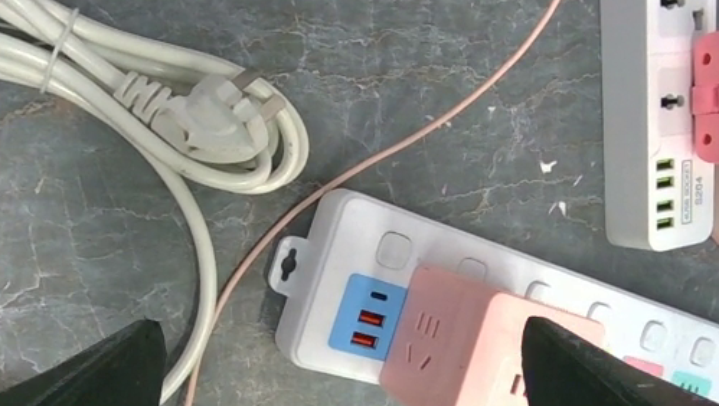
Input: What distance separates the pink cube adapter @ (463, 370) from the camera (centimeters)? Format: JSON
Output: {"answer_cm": 22.3}
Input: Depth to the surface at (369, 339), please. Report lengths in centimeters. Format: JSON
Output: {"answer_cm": 27.1}
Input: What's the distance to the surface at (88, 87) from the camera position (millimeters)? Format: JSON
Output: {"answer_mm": 227}
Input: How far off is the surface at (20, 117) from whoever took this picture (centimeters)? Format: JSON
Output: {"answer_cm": 23.9}
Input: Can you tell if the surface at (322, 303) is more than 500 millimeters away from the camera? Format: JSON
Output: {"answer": false}
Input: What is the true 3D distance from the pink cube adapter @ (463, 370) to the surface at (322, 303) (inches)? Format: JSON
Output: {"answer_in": 2.7}
